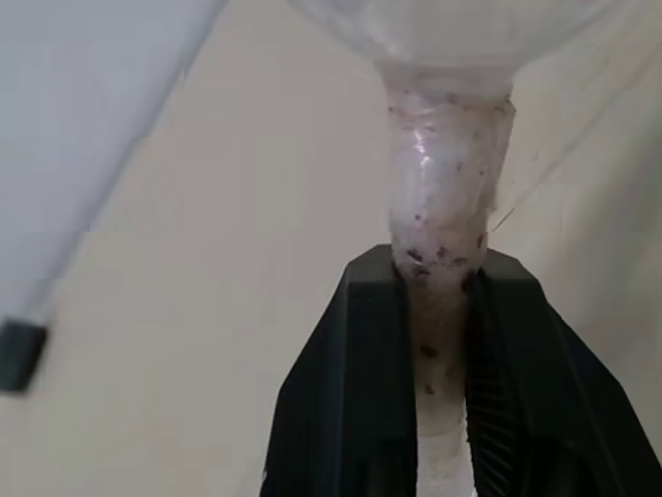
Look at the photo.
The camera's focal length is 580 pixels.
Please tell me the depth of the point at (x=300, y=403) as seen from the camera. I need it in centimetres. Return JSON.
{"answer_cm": 6.6}
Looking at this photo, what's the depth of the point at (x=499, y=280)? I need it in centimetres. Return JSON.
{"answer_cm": 7.8}
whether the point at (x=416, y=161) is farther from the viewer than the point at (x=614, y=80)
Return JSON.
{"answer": false}
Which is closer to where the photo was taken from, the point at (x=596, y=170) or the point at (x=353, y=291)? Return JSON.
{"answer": "point at (x=353, y=291)"}
